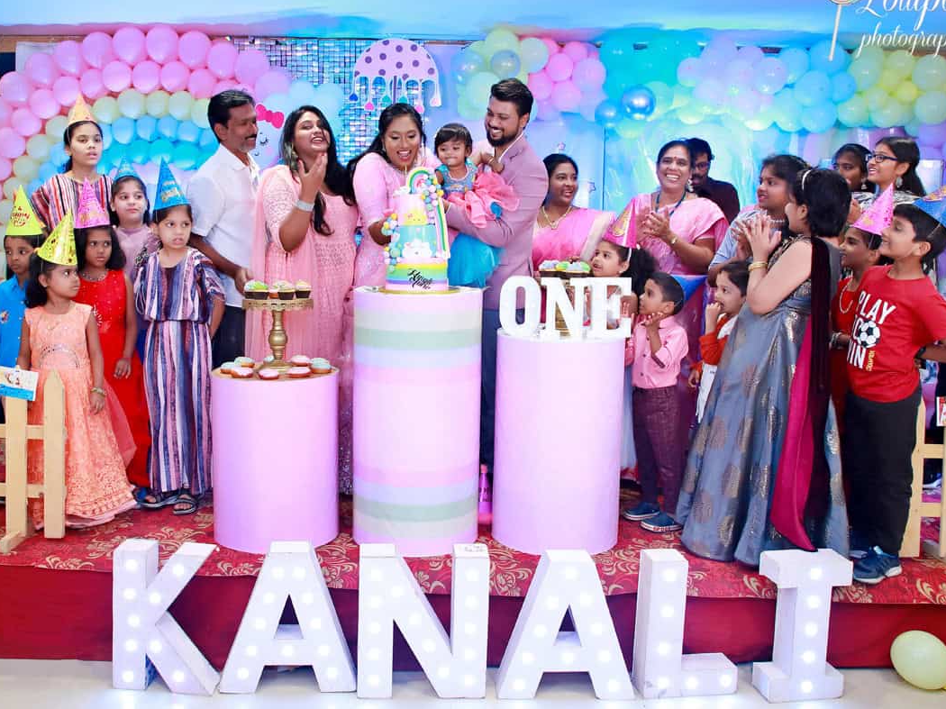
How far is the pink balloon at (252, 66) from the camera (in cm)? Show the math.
Edge pixels: (252, 48), (252, 84)
True span ≈ 23.8 cm
Apparent span = 84 − 48 = 36 px
Focal length ≈ 900 px
Distance = focal length × true span ÷ apparent span = 900 × 23.8 ÷ 36 = 595.0 cm
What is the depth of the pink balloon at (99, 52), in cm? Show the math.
Edge pixels: (97, 31), (97, 68)
True span ≈ 23.9 cm
Apparent span = 68 − 31 = 37 px
Distance = focal length × true span ÷ apparent span = 900 × 23.9 ÷ 37 = 581.4 cm
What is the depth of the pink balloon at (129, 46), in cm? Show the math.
Edge pixels: (129, 26), (130, 65)
True span ≈ 25.2 cm
Apparent span = √((130 − 129)² + (65 − 26)²) = 39 px
Distance = focal length × true span ÷ apparent span = 900 × 25.2 ÷ 39 = 581.5 cm
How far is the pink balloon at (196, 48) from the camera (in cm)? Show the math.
Edge pixels: (193, 31), (193, 69)
True span ≈ 25.5 cm
Apparent span = 69 − 31 = 38 px
Distance = focal length × true span ÷ apparent span = 900 × 25.5 ÷ 38 = 603.9 cm
